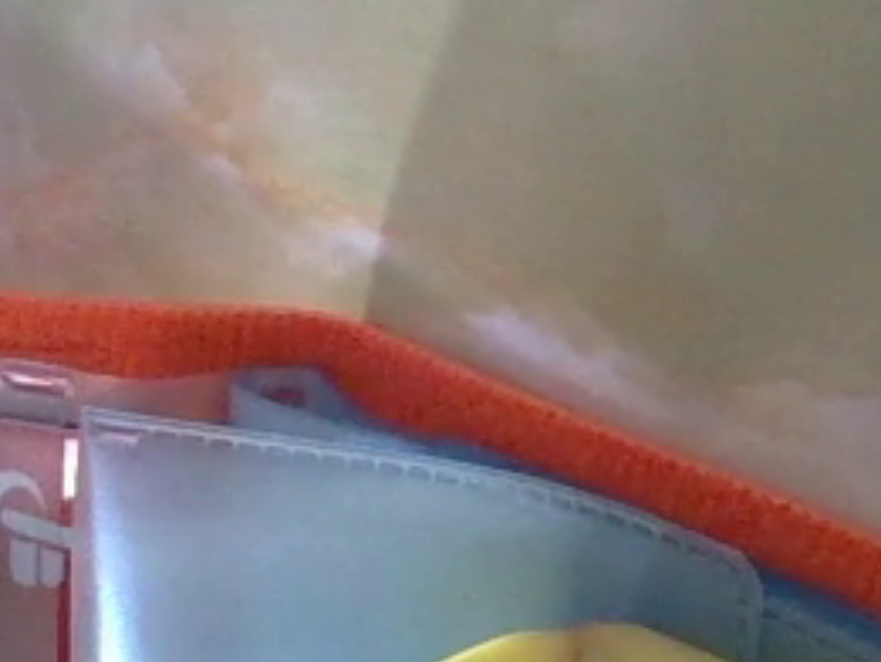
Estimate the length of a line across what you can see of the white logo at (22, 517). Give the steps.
Actual size ≈ 1.0 cm
Opposite edges: (0, 473), (56, 585)
Size in pixels = √((56 − 0)² + (585 − 473)²) = 125 px
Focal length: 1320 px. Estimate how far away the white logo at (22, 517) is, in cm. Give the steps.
Depth = focal length × actual size / size in pixels = 1320 × 1.0 / 125 = 10.6 cm
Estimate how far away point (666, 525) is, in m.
0.090
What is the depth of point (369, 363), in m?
0.104
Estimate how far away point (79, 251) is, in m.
0.126
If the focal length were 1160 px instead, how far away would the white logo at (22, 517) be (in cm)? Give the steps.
Depth = focal length × actual size / size in pixels = 1160 × 1.0 / 125 = 9.3 cm
